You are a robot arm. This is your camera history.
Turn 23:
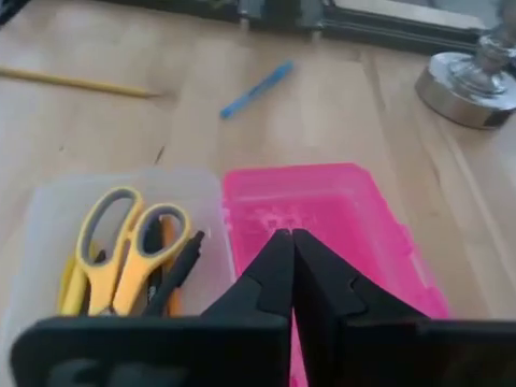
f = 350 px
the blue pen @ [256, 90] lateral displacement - left by 0.014 metres
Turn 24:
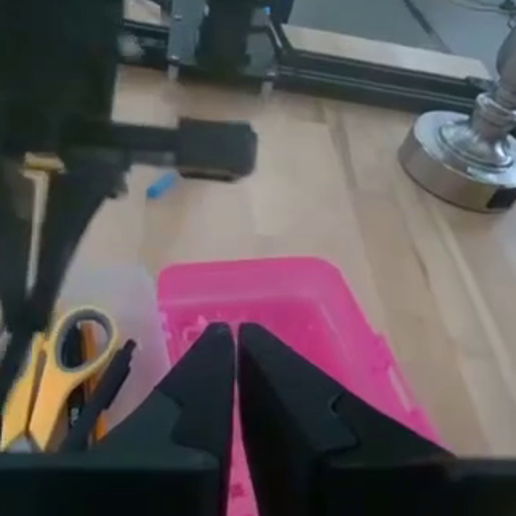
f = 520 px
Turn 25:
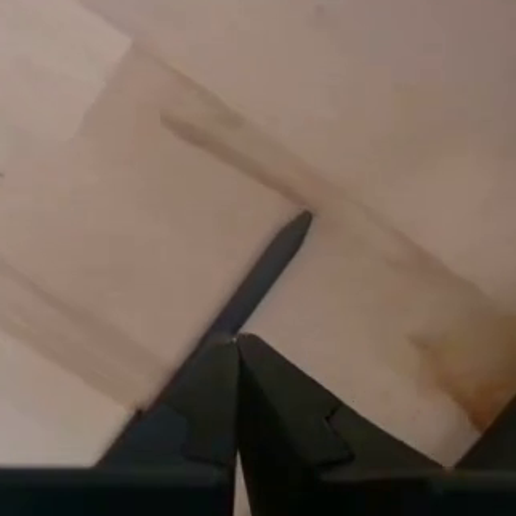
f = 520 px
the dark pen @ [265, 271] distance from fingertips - 0.099 metres
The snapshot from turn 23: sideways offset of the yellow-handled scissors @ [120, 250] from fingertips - left by 0.106 metres
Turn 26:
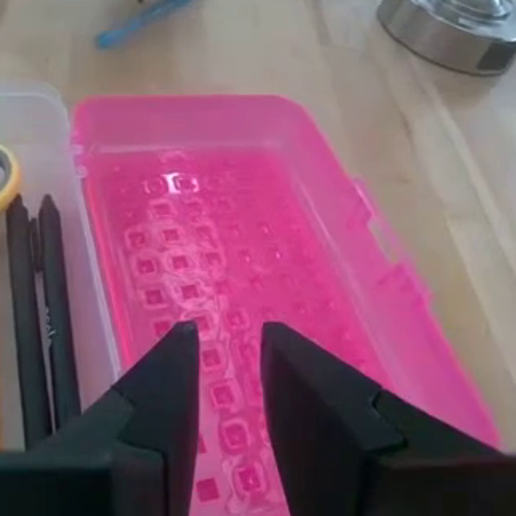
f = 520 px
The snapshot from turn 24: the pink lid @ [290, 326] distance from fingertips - 0.265 metres
